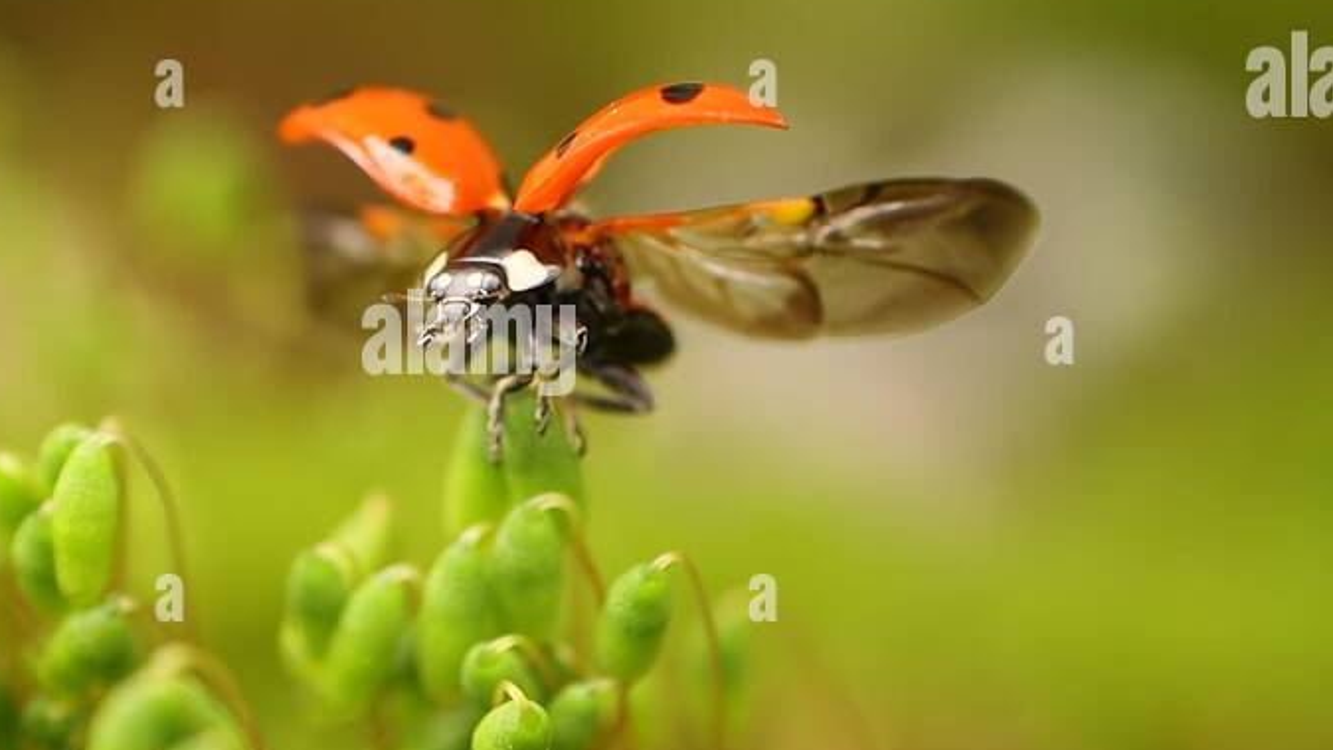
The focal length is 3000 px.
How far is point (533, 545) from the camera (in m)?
0.060
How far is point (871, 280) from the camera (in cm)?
6.7
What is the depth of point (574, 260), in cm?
6.6
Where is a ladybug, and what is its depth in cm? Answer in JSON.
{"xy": [623, 252], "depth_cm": 7.0}
